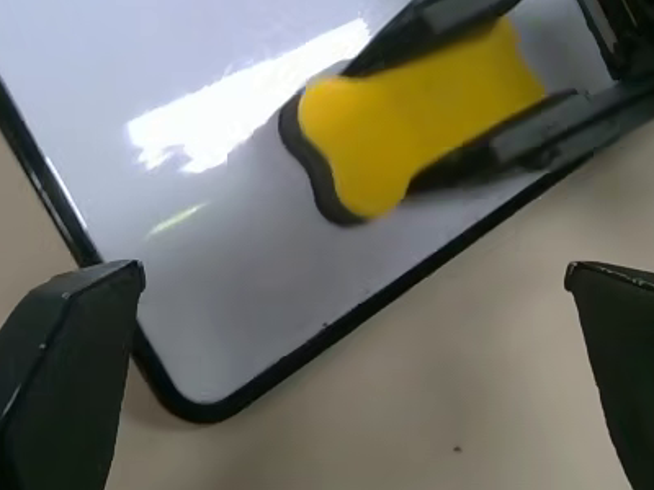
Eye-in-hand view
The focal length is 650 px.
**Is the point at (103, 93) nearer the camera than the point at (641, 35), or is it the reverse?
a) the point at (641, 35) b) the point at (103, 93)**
b) the point at (103, 93)

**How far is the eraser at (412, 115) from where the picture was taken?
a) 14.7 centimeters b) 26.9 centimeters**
a) 14.7 centimeters

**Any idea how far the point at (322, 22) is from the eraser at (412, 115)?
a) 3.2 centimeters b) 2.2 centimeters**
a) 3.2 centimeters

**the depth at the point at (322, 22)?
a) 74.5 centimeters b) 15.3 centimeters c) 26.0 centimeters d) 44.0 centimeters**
b) 15.3 centimeters

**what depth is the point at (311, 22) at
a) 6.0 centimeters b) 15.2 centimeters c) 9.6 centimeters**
b) 15.2 centimeters

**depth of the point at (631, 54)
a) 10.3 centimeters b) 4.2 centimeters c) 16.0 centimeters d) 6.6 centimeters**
c) 16.0 centimeters

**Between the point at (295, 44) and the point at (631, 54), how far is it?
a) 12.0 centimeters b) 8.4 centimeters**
b) 8.4 centimeters

